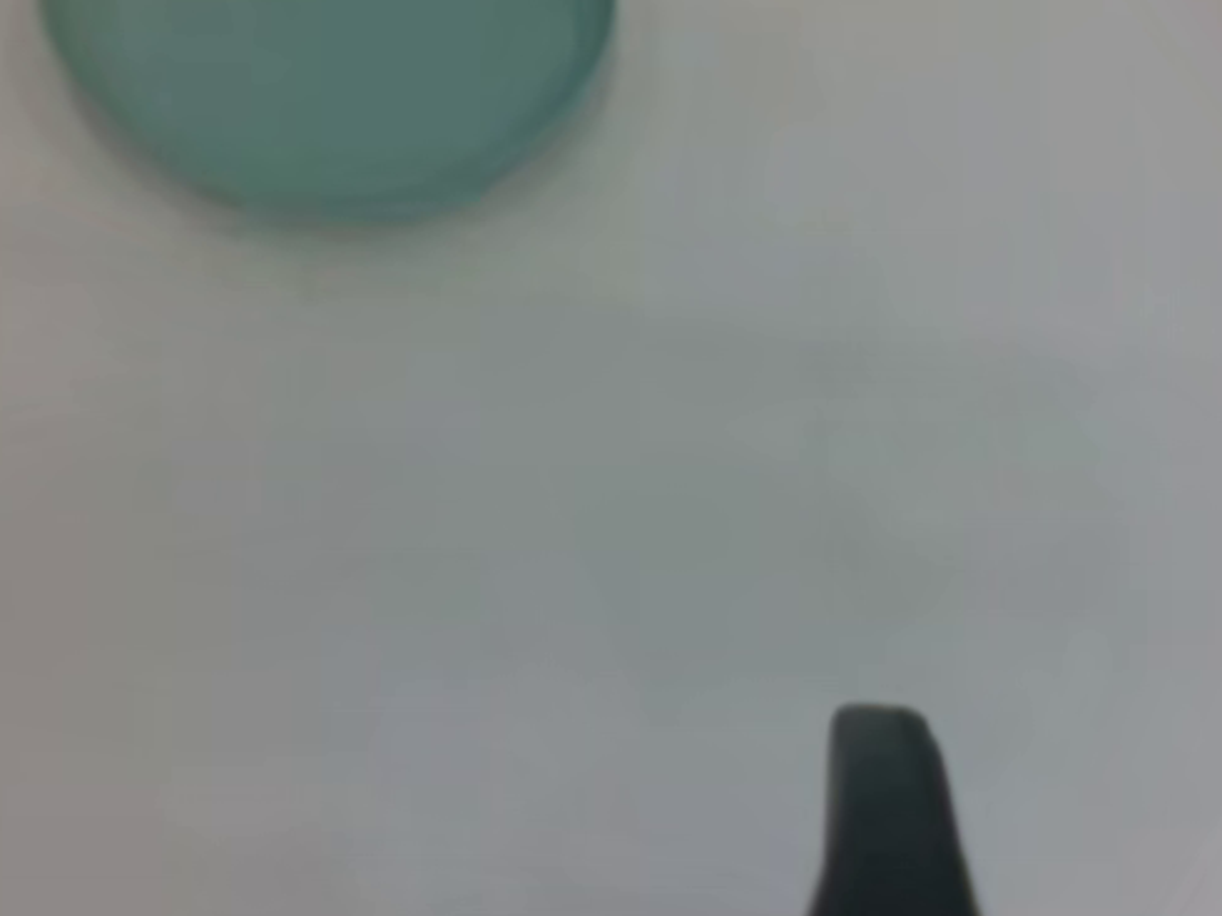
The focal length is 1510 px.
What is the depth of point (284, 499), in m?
0.47
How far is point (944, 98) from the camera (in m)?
0.57
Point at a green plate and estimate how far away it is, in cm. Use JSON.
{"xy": [332, 23], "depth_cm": 55.8}
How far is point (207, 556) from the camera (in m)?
0.46
